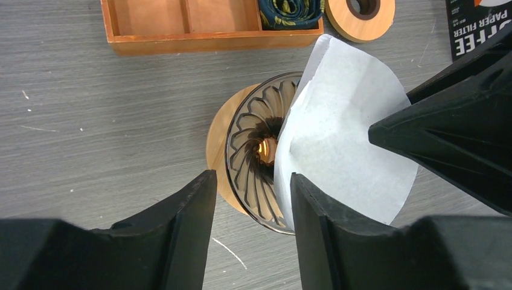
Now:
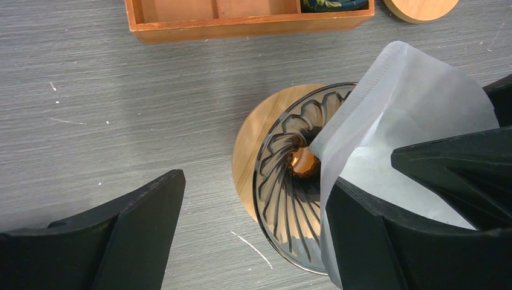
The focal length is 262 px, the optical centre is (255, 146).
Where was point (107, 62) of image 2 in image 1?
[83, 72]
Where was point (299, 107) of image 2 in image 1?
[260, 91]
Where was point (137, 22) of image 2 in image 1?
[115, 34]
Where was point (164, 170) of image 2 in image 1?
[138, 174]
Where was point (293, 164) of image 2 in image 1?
[260, 152]
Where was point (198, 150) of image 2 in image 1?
[171, 155]
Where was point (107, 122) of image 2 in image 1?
[81, 129]
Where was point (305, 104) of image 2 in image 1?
[266, 89]
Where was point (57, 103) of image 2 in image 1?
[28, 110]
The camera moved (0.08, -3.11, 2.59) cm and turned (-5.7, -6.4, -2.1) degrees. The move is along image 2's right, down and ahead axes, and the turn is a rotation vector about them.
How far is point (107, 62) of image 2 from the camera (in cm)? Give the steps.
Match in image 1: (83, 72)
Lens distortion: small
Without the rotation = (83, 72) rotated by (5.7, 6.4, 2.1) degrees = (120, 43)
Parallax in y = 43 - 62 = -19 px
Pixels from centre = 43 - 146 = -103 px
Depth = (focal length * move down - pixels from centre * move ahead) / parallax = (262 * (-3.11) - (-103) * 2.59) / (-19) = (-814.82 - (-266.77)) / (-19) = -548.05 / (-19) = 28.8 cm
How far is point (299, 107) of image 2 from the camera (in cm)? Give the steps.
Match in image 1: (260, 91)
Lens distortion: small
Without the rotation = (260, 91) rotated by (5.7, 6.4, 2.1) degrees = (293, 63)
Parallax in y = 63 - 107 = -44 px
Pixels from centre = 63 - 146 = -83 px
Depth = (focal length * move down - pixels from centre * move ahead) / parallax = (262 * (-3.11) - (-83) * 2.59) / (-44) = (-814.82 - (-214.97)) / (-44) = -599.85 / (-44) = 13.6 cm
